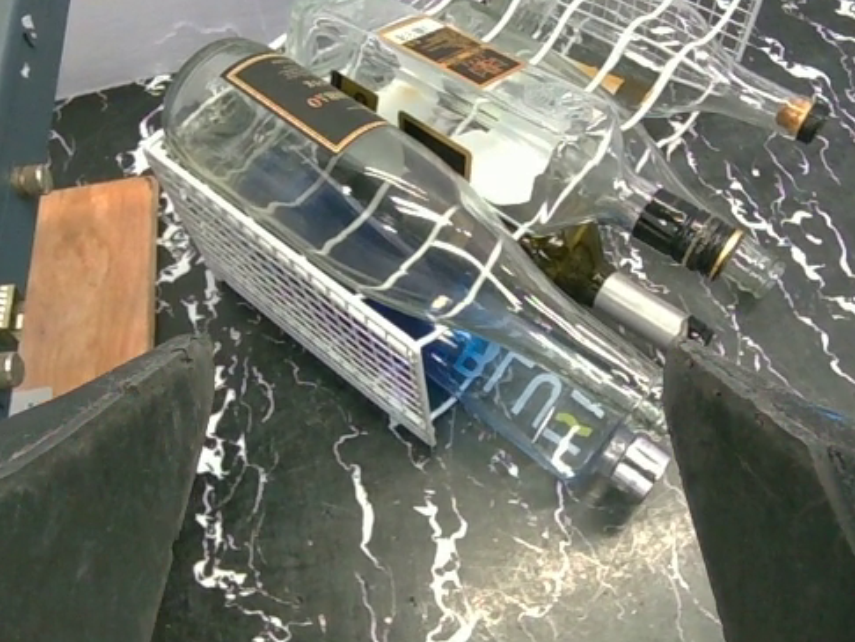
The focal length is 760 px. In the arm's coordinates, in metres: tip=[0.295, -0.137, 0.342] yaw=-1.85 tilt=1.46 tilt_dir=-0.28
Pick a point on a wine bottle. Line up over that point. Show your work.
Wine bottle: pixel (500, 113)
Going straight down, the gripper lands at: (457, 619)
Offset right in the image ≈ 0.027 m
Offset up in the image ≈ 0.217 m
Image right, in the arm's axes = (cos(yaw), sin(yaw)) = (cos(-1.85), sin(-1.85)) = (-0.276, -0.961)
Image up, in the arm's axes = (-sin(yaw), cos(yaw)) = (0.961, -0.276)
Move = offset right × image right + offset up × image up = 0.027 × (-0.276, -0.961) + 0.217 × (0.961, -0.276) = (0.201, -0.086) m
New position = tip + move = (0.295, -0.137) + (0.201, -0.086) = (0.496, -0.223) m
Distance to move = √(0.201² + (-0.086)²) = 0.219 m
Lined up before moving (within 0.02 m)? 0.219 ≥ 0.02, so no
